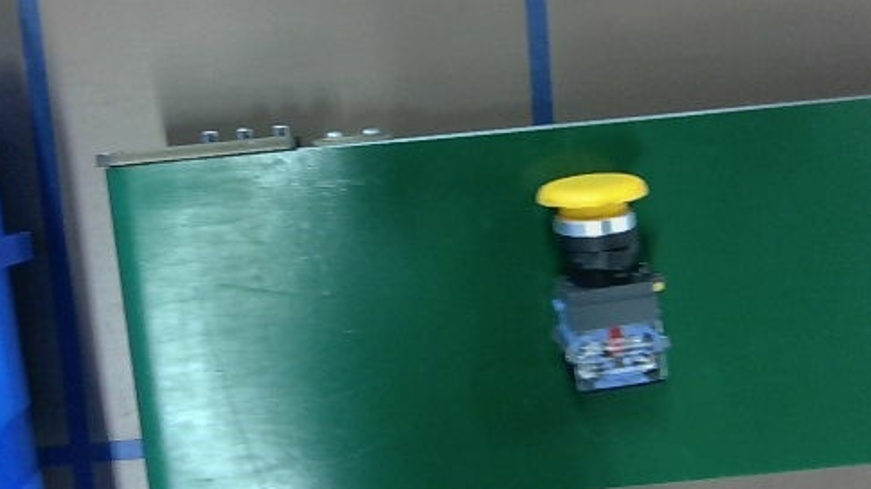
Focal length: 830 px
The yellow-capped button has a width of 1.8 centimeters.
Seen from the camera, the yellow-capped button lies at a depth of 31.8 centimeters.
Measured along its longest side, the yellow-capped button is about 4.0 centimeters.
